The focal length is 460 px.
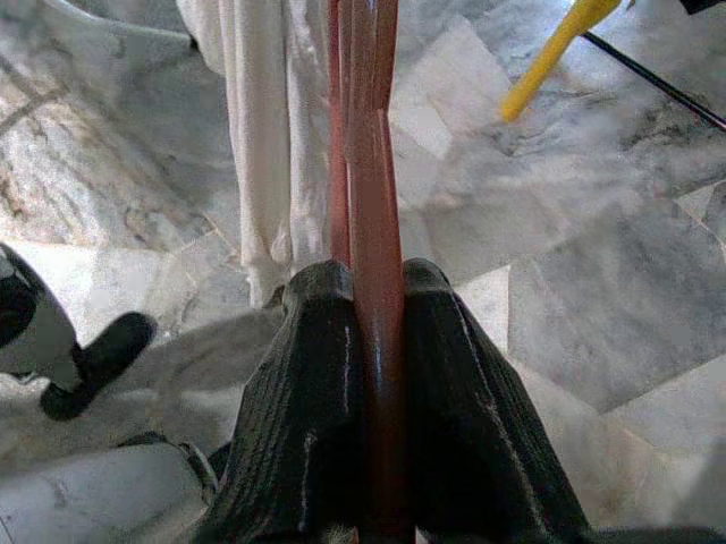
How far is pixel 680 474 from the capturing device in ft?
2.496

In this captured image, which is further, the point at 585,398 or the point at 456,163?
the point at 456,163

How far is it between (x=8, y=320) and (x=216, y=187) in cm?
48.5

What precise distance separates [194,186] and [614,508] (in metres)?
0.904

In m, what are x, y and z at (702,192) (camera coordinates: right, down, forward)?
(0.719, -0.162, 0.974)

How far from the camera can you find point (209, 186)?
2.803ft

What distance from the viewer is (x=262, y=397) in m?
0.061

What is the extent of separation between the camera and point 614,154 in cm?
98.7

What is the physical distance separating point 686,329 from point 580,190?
0.329 m

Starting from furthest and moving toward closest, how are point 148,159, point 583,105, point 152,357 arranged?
point 583,105
point 148,159
point 152,357

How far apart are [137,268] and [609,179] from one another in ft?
3.089

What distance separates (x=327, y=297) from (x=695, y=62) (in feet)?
4.647

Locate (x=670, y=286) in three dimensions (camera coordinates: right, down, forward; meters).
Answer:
(0.592, 0.035, 0.885)

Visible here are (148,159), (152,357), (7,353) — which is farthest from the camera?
(148,159)

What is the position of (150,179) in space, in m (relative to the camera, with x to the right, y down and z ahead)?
(-0.401, -0.165, 0.847)

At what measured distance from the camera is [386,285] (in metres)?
0.075

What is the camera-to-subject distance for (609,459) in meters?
0.758

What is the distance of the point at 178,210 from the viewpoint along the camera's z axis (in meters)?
0.829

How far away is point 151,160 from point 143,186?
2.30 inches

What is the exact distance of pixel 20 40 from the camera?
946 millimetres

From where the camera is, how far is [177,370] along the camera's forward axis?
0.724 m

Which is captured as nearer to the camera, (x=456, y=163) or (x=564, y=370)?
(x=564, y=370)
